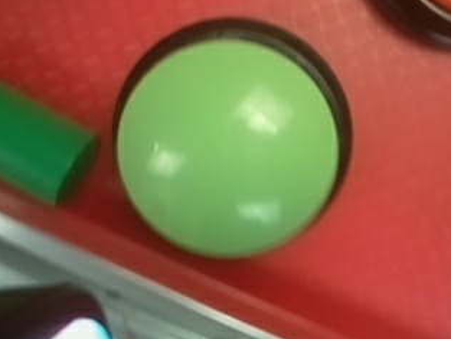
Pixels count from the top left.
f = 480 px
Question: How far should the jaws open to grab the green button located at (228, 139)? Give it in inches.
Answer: I'd put it at 2.7in.

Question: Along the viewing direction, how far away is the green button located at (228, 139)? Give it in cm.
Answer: 14.6cm from the camera.

